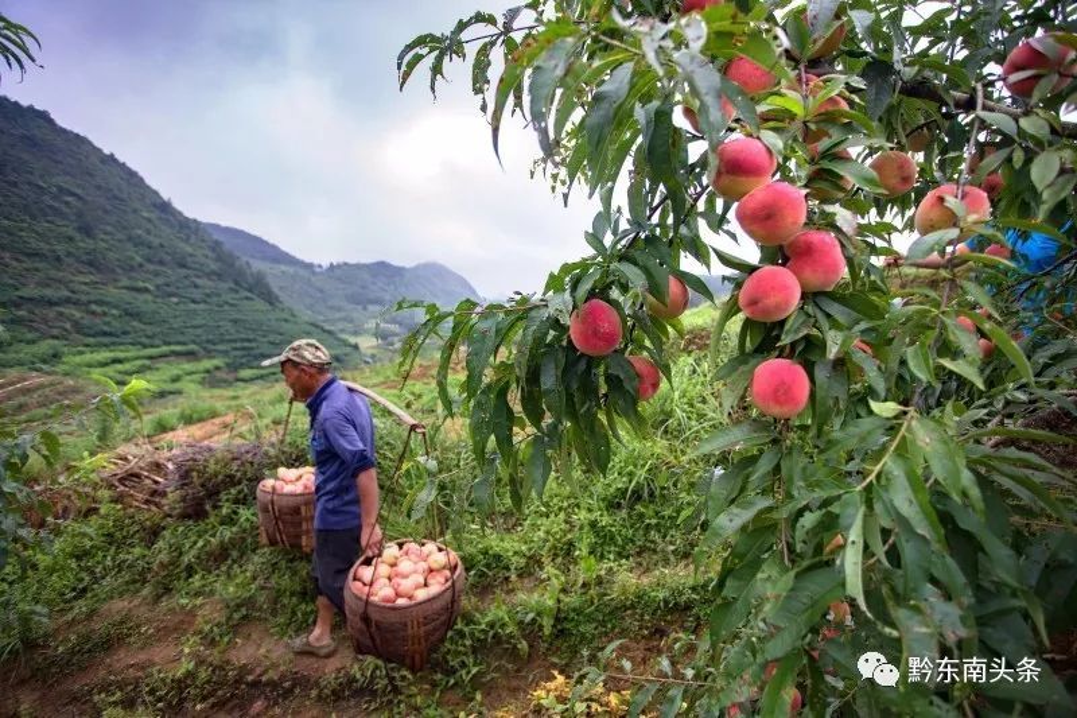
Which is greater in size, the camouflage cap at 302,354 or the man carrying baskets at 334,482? I'd go with the man carrying baskets.
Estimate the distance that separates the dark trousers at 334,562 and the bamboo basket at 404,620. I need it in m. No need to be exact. 0.7 m or so.
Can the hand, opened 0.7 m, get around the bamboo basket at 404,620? yes
